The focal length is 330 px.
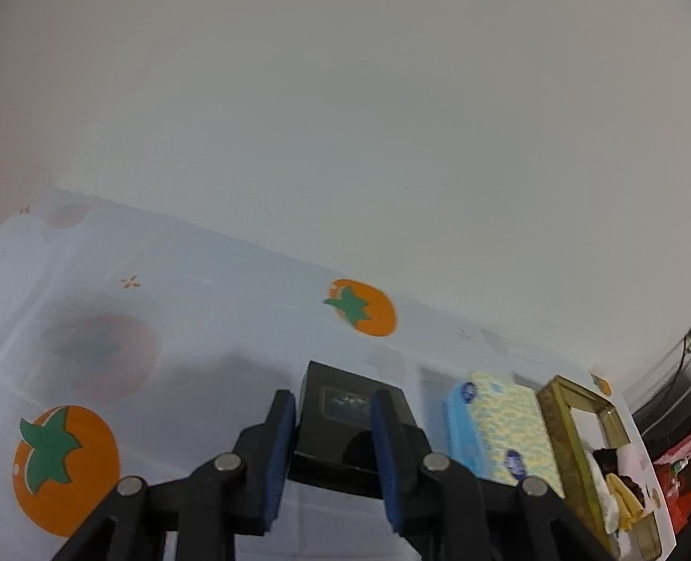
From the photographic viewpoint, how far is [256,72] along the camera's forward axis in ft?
0.917

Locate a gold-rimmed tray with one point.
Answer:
(597, 466)

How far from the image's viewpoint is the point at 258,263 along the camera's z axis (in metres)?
0.361

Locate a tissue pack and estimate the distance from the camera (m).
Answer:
(502, 428), 0.226 m

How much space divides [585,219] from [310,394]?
44.4cm

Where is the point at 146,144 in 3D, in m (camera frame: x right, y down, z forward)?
(-0.227, -0.166, 0.312)

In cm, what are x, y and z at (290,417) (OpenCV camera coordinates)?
(-1.9, 4.8, 10.7)

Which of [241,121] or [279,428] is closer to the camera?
[279,428]

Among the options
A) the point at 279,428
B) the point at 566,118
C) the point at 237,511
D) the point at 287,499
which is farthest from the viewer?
the point at 566,118

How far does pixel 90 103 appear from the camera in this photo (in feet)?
0.877

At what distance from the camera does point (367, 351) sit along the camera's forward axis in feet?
1.046

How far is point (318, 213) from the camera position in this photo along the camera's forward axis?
37.6 cm

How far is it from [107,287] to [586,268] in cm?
60.8

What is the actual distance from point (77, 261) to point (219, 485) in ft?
0.978

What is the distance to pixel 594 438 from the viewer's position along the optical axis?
0.348 m

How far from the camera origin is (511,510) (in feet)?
0.196

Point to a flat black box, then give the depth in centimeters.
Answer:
[351,418], 11.6 centimeters

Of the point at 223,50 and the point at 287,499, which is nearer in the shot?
the point at 287,499

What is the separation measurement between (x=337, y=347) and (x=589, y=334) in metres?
0.507

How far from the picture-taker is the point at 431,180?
1.151 ft
